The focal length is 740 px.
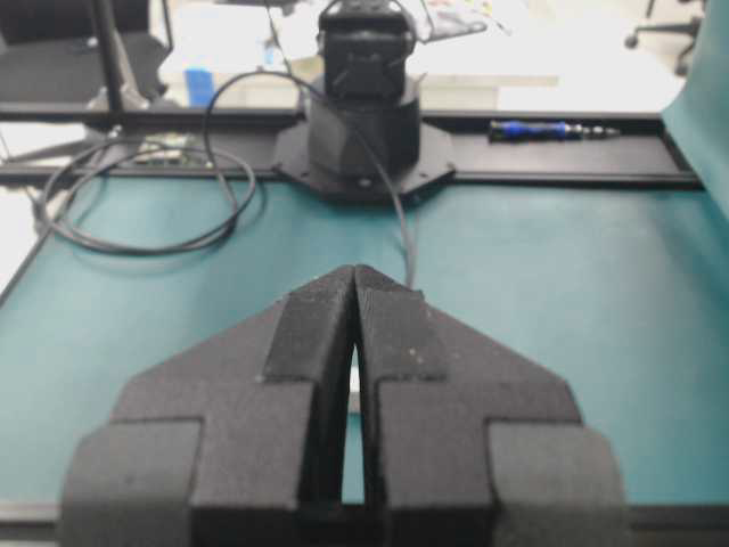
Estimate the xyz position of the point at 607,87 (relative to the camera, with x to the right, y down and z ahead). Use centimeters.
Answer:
(94.1, -74.8, 281.4)

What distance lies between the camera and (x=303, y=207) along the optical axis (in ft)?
2.336

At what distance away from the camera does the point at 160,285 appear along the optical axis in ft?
1.967

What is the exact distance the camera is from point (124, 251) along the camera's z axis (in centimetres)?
63.4

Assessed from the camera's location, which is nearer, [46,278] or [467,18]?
[46,278]

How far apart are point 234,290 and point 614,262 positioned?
1.053ft

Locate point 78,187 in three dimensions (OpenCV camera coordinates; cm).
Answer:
(-27.2, -9.3, 71.5)

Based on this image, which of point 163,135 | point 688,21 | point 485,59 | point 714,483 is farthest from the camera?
point 688,21

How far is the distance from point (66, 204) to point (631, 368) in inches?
20.26

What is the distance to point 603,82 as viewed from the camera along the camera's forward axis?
2848mm

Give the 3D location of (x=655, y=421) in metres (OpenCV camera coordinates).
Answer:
(0.189, 0.088, 0.473)

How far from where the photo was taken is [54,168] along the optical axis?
743 mm

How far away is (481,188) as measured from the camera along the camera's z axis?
0.742m

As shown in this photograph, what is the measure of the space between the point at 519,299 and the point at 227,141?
0.386m

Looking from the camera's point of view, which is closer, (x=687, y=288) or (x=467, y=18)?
(x=687, y=288)

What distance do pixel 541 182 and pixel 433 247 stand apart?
15.7cm

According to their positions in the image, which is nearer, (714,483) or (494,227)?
(714,483)

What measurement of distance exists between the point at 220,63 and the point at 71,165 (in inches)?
18.98

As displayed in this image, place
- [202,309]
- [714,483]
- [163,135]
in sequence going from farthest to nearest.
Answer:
[163,135], [202,309], [714,483]

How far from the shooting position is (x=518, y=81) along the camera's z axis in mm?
1148

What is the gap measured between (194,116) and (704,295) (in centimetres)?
55.2

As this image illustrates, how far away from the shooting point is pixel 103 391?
1.626ft

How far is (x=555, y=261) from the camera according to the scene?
0.630 meters
